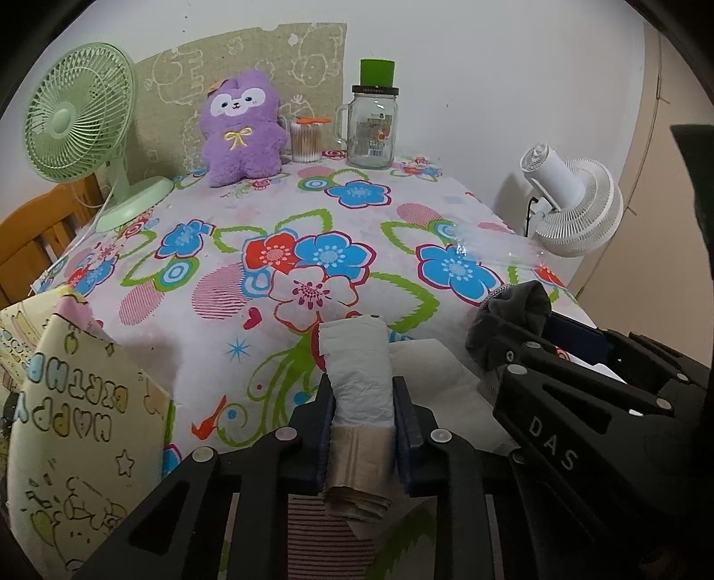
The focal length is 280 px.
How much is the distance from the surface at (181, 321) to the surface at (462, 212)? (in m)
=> Roughly 0.323 m
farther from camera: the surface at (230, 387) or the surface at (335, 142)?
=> The surface at (335, 142)
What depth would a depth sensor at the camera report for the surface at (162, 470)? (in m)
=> Roughly 0.102 m
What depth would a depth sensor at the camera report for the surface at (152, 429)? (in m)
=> Roughly 0.104 m
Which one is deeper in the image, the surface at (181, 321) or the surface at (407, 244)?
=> The surface at (407, 244)
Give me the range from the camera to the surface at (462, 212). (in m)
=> Roughly 0.311 m
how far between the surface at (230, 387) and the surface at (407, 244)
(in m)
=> Roughly 0.193 m
